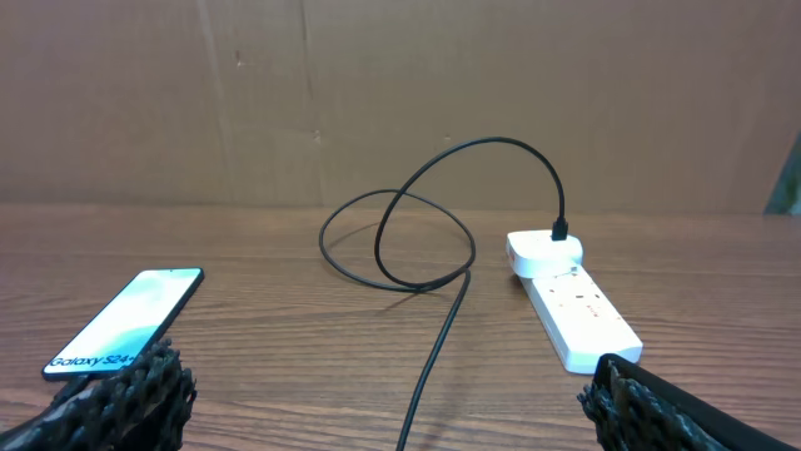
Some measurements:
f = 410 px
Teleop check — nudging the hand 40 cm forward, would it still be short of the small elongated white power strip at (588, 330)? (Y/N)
N
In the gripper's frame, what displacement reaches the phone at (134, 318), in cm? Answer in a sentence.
In the end effector's own frame, reaching the phone at (134, 318) takes a move of 25.6 cm to the left, 17.5 cm down and 24.4 cm forward.
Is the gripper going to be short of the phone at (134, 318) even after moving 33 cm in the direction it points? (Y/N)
N
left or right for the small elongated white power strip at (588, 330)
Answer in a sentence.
It's right for the small elongated white power strip at (588, 330).
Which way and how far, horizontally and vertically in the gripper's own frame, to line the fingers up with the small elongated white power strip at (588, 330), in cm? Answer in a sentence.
In the end effector's frame, pointing the fingers straight at the small elongated white power strip at (588, 330) calls for a shift of 15.9 cm to the right and 15.0 cm down.
